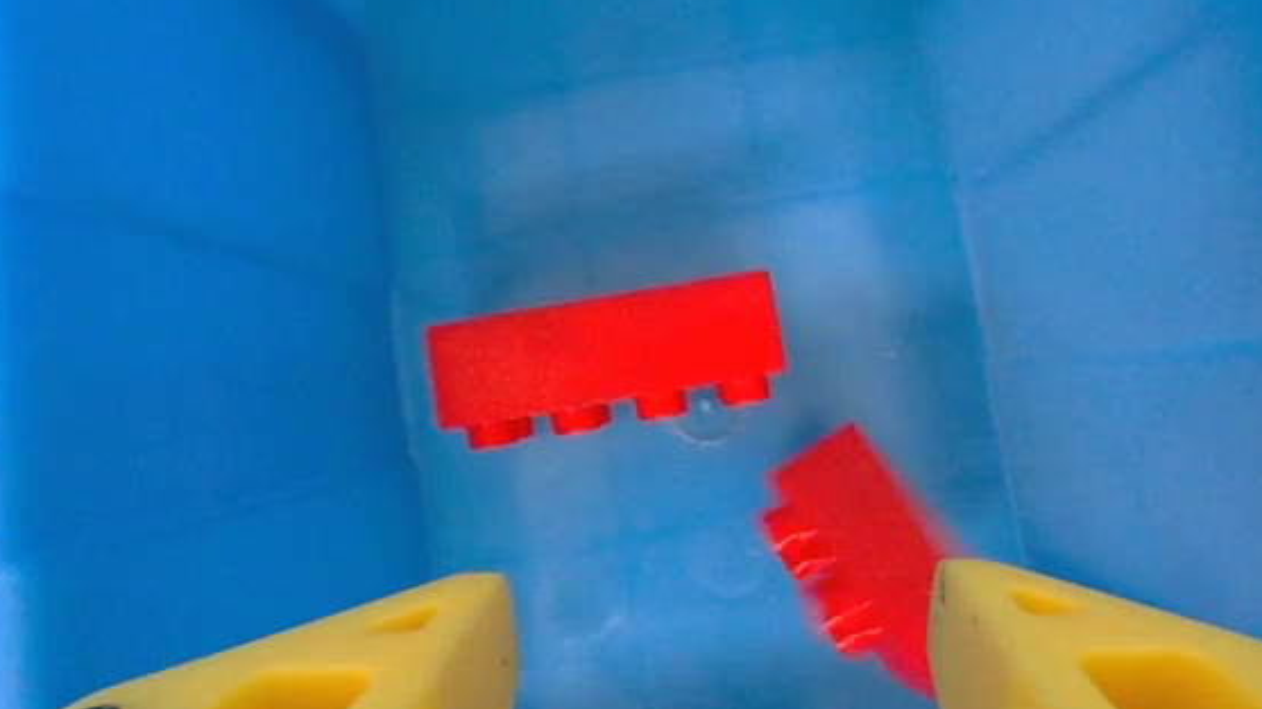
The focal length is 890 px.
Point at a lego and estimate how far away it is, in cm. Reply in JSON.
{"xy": [651, 345], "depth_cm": 16.0}
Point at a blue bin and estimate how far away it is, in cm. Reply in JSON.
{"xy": [984, 32], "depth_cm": 16.7}
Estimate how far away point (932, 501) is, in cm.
18.9
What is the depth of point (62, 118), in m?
0.098
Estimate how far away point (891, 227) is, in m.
0.196
